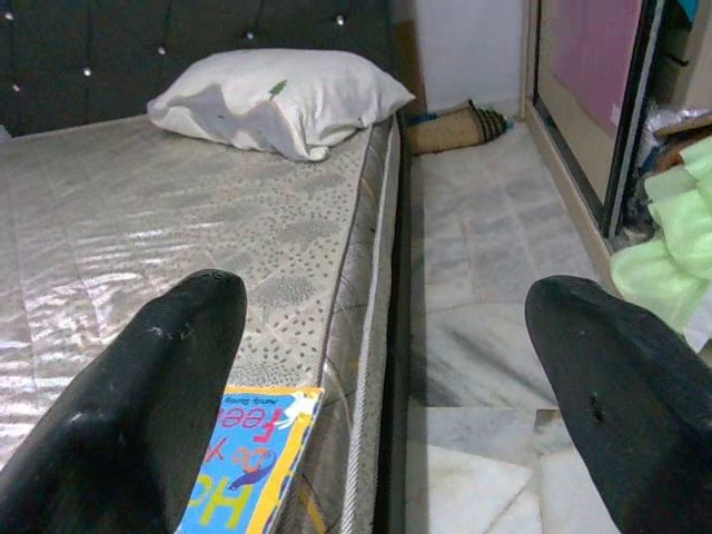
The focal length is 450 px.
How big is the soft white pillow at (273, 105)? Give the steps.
Physical span: about 67.6 cm
Edges: (148, 105), (404, 105)
Apparent span = 404 - 148 = 256 px
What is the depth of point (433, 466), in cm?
80.2
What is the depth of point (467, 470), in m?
0.787
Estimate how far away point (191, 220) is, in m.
0.844
